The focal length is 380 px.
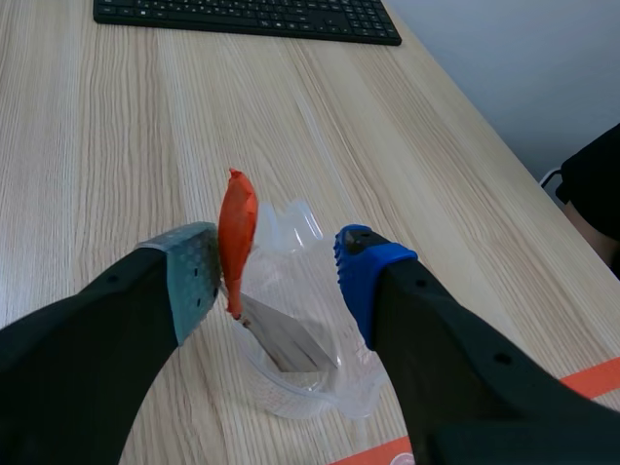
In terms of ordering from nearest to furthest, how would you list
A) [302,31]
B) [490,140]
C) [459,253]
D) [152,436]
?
1. [152,436]
2. [459,253]
3. [490,140]
4. [302,31]

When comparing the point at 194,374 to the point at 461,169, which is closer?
the point at 194,374

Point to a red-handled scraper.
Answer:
(236, 233)

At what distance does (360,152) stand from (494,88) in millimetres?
447

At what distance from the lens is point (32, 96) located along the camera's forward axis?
365 mm

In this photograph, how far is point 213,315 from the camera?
0.902 feet

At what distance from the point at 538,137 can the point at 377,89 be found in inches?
16.87

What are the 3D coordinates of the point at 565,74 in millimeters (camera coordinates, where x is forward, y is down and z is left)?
(645, -274, -444)

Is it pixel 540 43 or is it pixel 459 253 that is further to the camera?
pixel 540 43

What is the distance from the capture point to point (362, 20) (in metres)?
0.575

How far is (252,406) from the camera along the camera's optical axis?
0.802 ft

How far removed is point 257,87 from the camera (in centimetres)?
44.7

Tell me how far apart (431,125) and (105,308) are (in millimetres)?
473

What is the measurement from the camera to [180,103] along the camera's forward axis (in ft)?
1.318

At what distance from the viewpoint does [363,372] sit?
27.1 centimetres

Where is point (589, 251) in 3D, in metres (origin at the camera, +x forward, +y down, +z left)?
(0.395, 0.021, -0.296)

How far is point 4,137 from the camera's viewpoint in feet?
1.080

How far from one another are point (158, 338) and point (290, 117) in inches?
14.80
